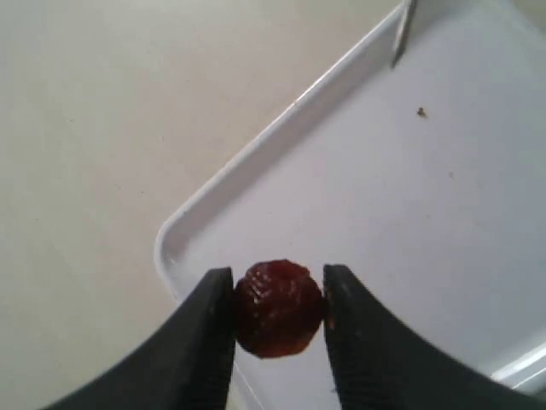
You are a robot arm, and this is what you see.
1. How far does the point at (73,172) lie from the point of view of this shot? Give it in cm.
About 33.0 cm.
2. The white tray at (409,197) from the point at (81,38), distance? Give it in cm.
About 27.4 cm.
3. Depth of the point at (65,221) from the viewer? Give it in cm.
About 33.2 cm.
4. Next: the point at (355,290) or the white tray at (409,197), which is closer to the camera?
The point at (355,290).
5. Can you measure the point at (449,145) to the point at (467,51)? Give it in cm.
About 5.1 cm.
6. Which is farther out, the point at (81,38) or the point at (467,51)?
The point at (81,38).
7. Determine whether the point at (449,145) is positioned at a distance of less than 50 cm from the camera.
Yep.
